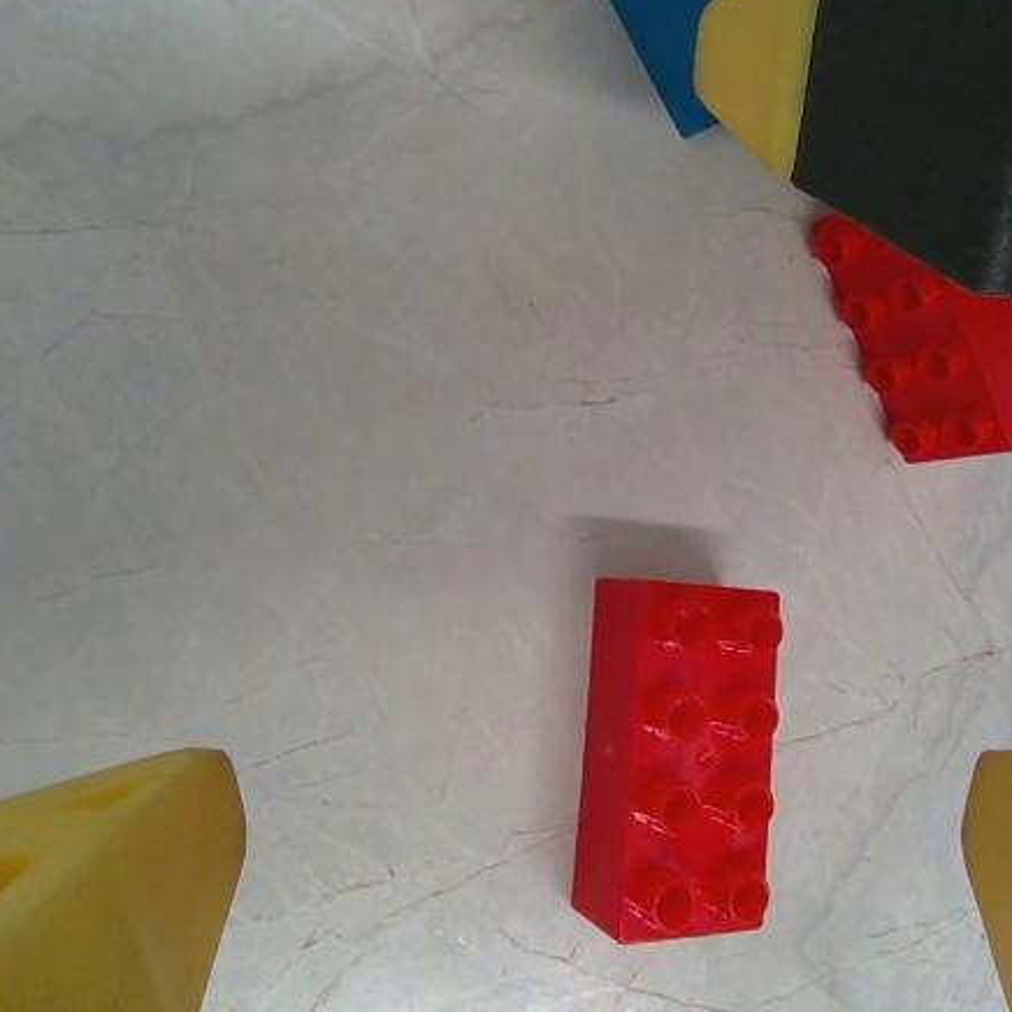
> Would a ruler show the red lego at (681, 723) as wider than 10 mm?
(a) Yes (b) No
a
> Compute the depth of the red lego at (681, 723) in camera coordinates.
(a) 339 mm (b) 696 mm (c) 166 mm
c
> Work out how long the red lego at (681, 723) is.
(a) 111 mm (b) 34 mm (c) 202 mm (d) 61 mm
d
